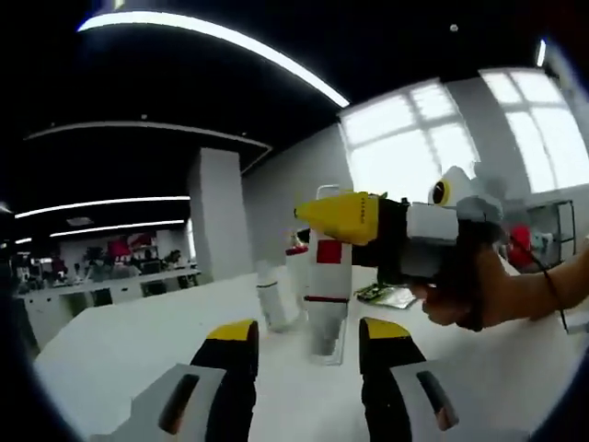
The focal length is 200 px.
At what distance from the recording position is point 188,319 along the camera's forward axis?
0.379 m

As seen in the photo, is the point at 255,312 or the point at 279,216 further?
the point at 279,216

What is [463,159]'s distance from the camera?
155.4 cm

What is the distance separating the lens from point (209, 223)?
8.268 ft

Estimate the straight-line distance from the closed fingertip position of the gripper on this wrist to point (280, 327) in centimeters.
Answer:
20.8

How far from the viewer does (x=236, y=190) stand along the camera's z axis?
2918 mm

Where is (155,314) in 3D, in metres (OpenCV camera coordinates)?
(-0.442, 0.245, 0.410)

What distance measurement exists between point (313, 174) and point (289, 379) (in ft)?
9.311

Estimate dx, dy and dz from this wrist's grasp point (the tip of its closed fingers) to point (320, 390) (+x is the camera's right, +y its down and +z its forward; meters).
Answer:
(0.018, 0.100, 0.014)

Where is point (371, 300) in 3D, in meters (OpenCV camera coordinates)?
(0.131, 0.135, 0.348)

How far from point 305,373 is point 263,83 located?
2667 millimetres

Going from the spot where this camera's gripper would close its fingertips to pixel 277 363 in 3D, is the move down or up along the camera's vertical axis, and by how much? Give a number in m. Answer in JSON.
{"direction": "down", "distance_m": 0.112}

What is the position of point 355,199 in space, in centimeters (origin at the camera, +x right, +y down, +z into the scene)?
(2.9, -1.8, 10.8)

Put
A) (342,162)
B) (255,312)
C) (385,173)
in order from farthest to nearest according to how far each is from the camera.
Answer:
(342,162) > (385,173) > (255,312)

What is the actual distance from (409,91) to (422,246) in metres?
2.868

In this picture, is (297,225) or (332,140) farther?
(297,225)

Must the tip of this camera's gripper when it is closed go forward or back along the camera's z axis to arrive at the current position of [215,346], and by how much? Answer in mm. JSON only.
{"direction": "back", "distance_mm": 53}

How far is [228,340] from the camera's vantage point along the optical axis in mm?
78

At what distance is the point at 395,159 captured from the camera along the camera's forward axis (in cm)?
209.7

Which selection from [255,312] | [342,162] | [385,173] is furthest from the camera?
[342,162]

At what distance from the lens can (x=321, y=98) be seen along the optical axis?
2.315m

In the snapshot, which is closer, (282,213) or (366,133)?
(366,133)

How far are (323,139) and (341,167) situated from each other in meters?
0.556

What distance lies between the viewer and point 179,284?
3.658m

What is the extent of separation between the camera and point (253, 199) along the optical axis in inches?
148.05

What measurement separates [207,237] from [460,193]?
109.53 inches

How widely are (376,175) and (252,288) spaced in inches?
84.46
